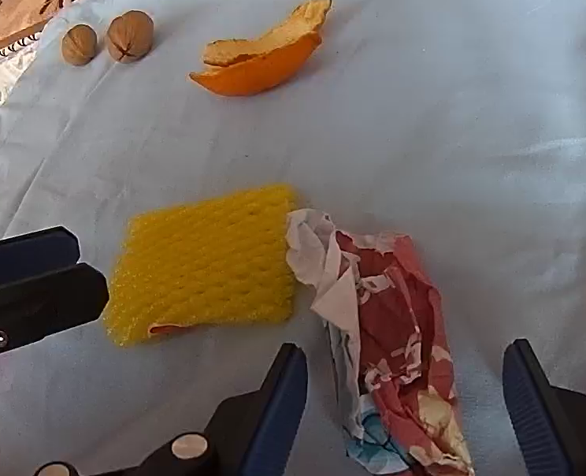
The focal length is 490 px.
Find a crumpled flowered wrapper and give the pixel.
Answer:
(404,327)

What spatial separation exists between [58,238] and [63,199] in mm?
92

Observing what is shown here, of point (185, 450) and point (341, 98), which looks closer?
point (185, 450)

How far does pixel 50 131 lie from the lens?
0.317 meters

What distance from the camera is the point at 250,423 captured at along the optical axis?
0.294 feet

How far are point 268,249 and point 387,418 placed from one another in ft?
0.245

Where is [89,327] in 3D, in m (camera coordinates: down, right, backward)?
(0.038, -0.091, -0.197)

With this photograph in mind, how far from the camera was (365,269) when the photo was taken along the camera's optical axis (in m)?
0.127

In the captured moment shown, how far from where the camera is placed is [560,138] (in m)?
0.148

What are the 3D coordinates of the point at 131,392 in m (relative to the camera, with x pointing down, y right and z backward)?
(0.057, -0.063, -0.169)

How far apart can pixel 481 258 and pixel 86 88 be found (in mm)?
307

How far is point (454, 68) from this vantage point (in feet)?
0.617

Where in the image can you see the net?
(208, 264)

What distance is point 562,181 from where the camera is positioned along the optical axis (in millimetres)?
140

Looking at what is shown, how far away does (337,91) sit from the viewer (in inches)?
8.26

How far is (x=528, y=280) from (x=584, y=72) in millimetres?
93

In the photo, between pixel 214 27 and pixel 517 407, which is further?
pixel 214 27

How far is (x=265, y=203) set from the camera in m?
0.175

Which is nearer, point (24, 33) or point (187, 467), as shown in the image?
point (187, 467)
